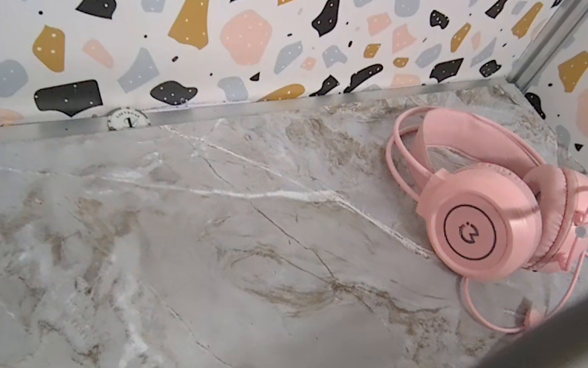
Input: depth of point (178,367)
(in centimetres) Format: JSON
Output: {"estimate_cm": 34.6}
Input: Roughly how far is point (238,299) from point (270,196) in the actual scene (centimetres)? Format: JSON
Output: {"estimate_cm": 11.2}
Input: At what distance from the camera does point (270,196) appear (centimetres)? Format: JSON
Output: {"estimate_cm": 47.7}
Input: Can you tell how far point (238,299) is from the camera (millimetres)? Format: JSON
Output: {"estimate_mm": 397}
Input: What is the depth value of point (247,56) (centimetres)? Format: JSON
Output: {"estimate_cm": 53.8}
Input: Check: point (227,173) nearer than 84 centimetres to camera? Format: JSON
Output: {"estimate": true}
